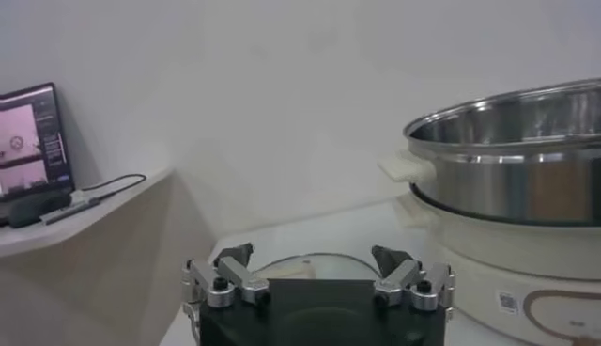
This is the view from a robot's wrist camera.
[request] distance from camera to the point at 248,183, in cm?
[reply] Approx. 74.5 cm
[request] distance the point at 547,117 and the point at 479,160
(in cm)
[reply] Approx. 26.7 cm
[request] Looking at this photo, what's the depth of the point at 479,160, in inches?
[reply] Approx. 11.0 in
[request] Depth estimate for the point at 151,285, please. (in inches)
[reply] Approx. 33.1 in
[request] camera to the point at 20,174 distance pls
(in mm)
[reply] Approx. 702 mm
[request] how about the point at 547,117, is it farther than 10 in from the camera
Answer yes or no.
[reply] Yes
